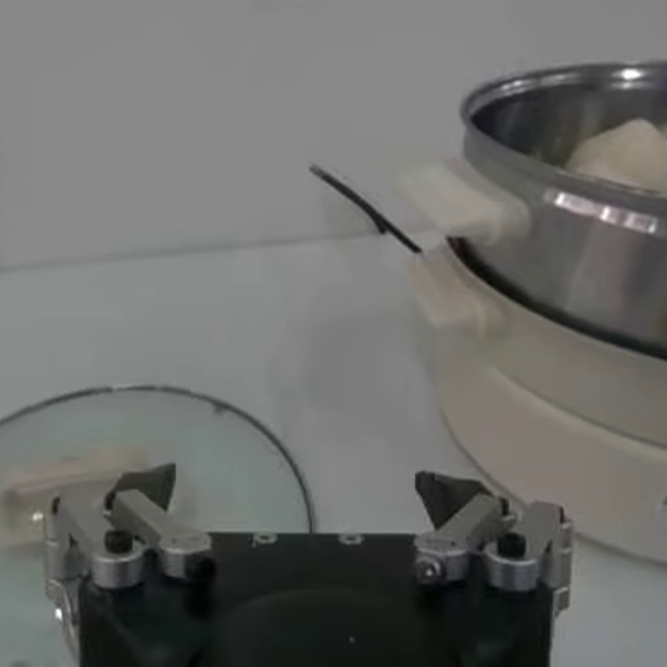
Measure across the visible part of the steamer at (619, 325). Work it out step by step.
Physical size ~ 33.3 cm
Endpoints: (619, 64), (619, 550)
Size in the image = 550 - 64 = 486 px
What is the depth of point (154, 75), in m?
0.596
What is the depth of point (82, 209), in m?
0.660
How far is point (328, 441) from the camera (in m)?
0.454
